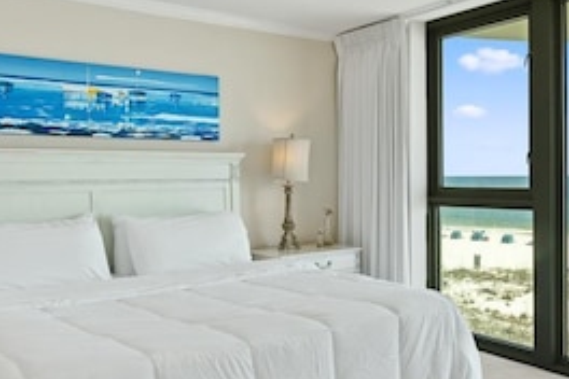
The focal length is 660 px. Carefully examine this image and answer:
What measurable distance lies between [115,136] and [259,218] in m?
1.26

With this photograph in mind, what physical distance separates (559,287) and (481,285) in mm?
825

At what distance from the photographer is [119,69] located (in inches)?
177

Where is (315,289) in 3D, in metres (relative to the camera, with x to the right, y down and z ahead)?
(0.17, 0.49, 3.24)

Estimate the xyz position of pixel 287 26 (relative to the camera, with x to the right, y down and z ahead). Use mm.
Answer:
(45, -1283, 5202)

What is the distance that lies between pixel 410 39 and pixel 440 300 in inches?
97.2

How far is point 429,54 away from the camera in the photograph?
5.00 m

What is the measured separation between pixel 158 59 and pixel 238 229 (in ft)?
4.33

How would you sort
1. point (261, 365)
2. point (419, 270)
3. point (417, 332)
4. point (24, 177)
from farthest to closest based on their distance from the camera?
point (419, 270)
point (24, 177)
point (417, 332)
point (261, 365)

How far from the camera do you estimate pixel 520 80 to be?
4332mm

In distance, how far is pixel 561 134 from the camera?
4033 mm

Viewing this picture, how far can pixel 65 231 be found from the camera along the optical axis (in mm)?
3866

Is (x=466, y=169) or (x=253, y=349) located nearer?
(x=253, y=349)

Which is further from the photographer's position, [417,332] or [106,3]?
[106,3]

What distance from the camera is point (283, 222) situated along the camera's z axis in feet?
16.9

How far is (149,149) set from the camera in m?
4.64

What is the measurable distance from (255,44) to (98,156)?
1542mm

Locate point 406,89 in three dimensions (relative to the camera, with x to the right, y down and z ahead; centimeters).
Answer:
(92, -75, 482)

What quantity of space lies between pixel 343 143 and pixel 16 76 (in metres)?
2.43

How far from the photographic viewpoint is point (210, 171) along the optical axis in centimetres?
475

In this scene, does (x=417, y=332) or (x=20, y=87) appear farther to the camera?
(x=20, y=87)

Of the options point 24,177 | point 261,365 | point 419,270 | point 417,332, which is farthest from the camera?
point 419,270

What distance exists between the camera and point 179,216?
4.50 meters
